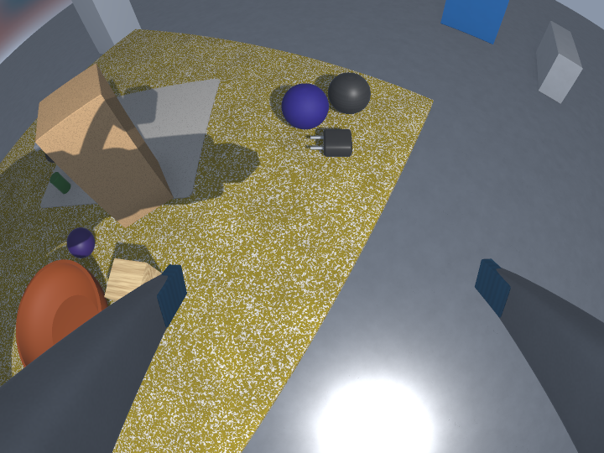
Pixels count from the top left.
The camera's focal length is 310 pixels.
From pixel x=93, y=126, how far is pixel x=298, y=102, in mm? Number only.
251

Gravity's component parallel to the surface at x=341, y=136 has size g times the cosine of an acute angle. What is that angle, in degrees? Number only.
90

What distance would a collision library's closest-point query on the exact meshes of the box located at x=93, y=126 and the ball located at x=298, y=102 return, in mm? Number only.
186

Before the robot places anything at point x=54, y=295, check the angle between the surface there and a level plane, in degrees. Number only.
35

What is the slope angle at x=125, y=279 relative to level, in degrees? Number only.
0

